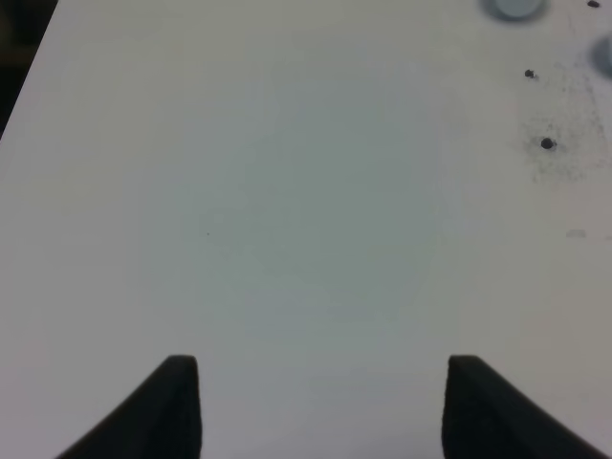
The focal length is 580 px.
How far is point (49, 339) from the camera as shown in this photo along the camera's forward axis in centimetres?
37.2

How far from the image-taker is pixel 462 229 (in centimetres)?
40.3

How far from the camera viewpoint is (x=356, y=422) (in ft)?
1.10

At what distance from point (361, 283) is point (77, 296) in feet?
0.62

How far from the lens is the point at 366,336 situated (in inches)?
14.29

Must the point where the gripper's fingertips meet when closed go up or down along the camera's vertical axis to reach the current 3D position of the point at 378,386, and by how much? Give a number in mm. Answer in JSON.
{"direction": "down", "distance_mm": 61}

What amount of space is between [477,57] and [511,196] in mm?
146

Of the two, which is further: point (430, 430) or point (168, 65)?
point (168, 65)

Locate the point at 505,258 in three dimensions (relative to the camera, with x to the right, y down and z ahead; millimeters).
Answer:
(129, 17, 389)

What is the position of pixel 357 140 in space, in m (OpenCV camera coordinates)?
(0.036, -0.073, 0.453)

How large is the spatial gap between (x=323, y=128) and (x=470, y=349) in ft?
0.68

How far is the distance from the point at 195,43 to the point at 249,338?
292 millimetres

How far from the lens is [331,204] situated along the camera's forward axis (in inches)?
16.54

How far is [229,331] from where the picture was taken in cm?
36.9

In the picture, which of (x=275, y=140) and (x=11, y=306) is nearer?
(x=11, y=306)

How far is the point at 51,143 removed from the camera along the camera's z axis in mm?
465

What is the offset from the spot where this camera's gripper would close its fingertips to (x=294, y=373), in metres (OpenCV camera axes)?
(-0.014, 0.055, 0.228)

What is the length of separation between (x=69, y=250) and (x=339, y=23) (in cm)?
30.6

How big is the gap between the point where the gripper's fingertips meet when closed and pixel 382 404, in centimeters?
23.0

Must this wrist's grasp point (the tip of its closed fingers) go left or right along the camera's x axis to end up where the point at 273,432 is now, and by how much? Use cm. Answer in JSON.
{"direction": "left", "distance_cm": 2.5}

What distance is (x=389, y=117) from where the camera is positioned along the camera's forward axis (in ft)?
1.52

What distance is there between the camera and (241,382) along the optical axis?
351 millimetres

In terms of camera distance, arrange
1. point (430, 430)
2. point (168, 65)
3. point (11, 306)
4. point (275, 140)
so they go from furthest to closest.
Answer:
point (168, 65) → point (275, 140) → point (11, 306) → point (430, 430)

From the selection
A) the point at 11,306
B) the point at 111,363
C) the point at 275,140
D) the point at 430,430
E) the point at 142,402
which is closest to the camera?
the point at 142,402

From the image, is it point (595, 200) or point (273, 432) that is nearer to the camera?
point (273, 432)

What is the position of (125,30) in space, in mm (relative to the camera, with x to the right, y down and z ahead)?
(-171, -187, 540)

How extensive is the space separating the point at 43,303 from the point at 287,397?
0.576 ft
